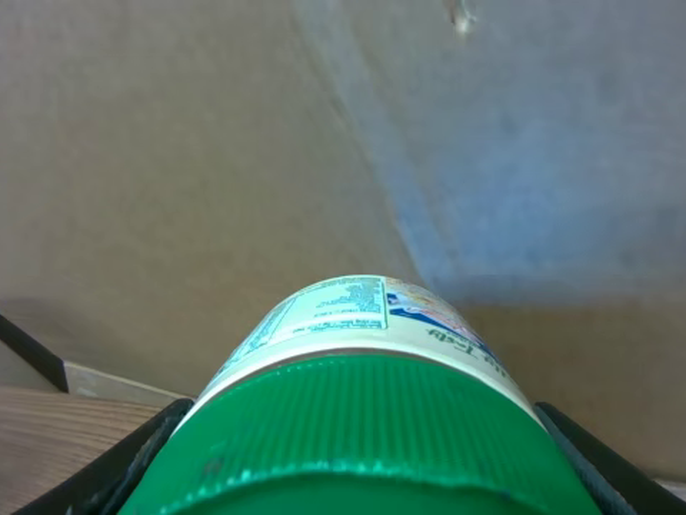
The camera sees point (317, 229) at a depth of 18.9 centimeters.
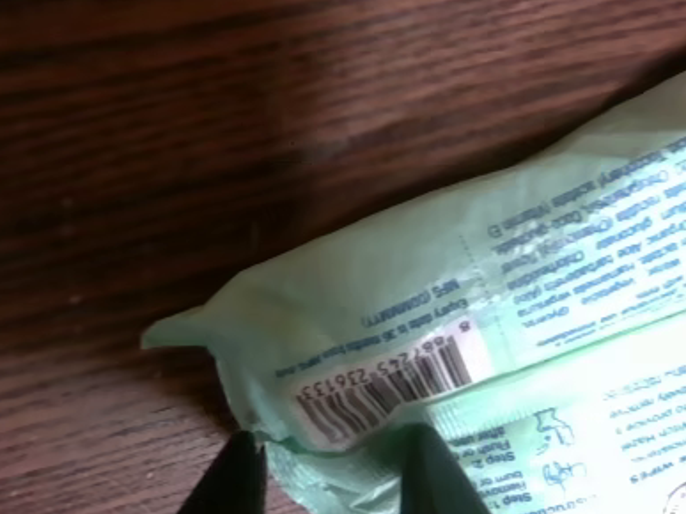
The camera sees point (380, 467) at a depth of 8.8 centimeters.
